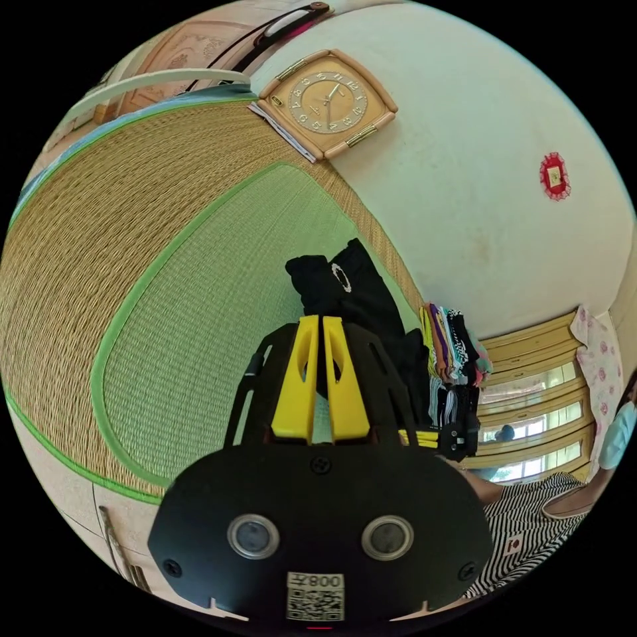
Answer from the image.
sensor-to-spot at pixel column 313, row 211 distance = 43.6 centimetres
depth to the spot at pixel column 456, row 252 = 84.6 centimetres
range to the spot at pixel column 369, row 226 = 72.3 centimetres
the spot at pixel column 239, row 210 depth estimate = 26.7 centimetres
